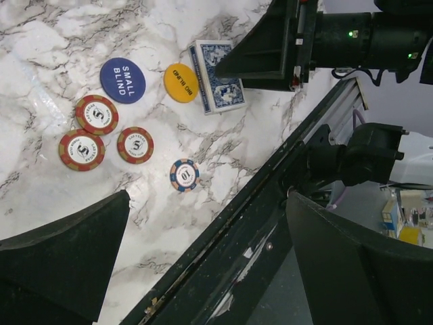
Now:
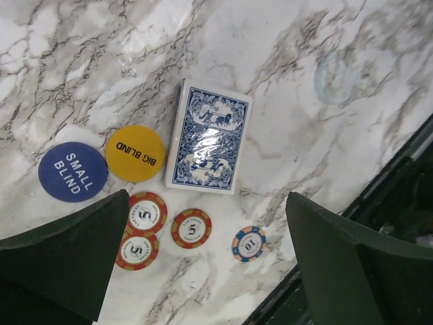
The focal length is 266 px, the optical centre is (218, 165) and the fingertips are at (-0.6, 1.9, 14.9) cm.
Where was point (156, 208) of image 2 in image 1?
[109, 113]
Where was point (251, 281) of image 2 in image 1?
[186, 214]
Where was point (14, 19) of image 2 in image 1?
out of view
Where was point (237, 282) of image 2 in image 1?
[173, 211]
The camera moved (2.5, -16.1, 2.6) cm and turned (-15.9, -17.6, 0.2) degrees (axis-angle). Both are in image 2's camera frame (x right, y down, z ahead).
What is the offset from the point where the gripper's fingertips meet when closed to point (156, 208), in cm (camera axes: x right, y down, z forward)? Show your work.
In image 1: (109, 113)
Lens distortion: small
Without the rotation = (109, 113) rotated by (15.9, 17.6, -0.2) degrees = (191, 37)
Parallax in y = 37 - 208 = -171 px
Pixels from centre = 37 - 165 = -128 px
Depth = (focal length × move down - pixels from centre × move ahead) / parallax = (266 × (-16.1) - (-128) × 2.6) / (-171) = (-4282.6 - (-332.8)) / (-171) = -3949.8 / (-171) = 23.1 cm
Right of the camera = (x - centre x) × depth / focal length = (156 - 218) × 23.1 / 266 = -5.4 cm
Down from the camera = (y - centre y) × depth / focal length = (208 - 165) × 23.1 / 266 = 3.7 cm
From the fingertips = (right, down, depth) - fingertips = (-5.4, 3.7, 23.1) - (-0.6, 1.9, 14.9) = (-4.8, 1.8, 8.2) cm
Between the fingers? no
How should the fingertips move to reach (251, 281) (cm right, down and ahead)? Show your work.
In image 1: (186, 214)
Lens distortion: small
Without the rotation = (186, 214) rotated by (15.9, 17.6, -0.2) degrees = (269, 139)
Parallax in y = 139 - 281 = -142 px
Pixels from centre = 139 - 165 = -26 px
Depth = (focal length × move down - pixels from centre × move ahead) / parallax = (266 × (-16.1) - (-26) × 2.6) / (-142) = (-4282.6 - (-67.6)) / (-142) = -4215 / (-142) = 29.7 cm
Right of the camera = (x - centre x) × depth / focal length = (251 - 218) × 29.7 / 266 = 3.7 cm
Down from the camera = (y - centre y) × depth / focal length = (281 - 165) × 29.7 / 266 = 13.0 cm
From the fingertips = (right, down, depth) - fingertips = (3.7, 13.0, 29.7) - (-0.6, 1.9, 14.9) = (4.3, 11.1, 14.8) cm
Between the fingers? no
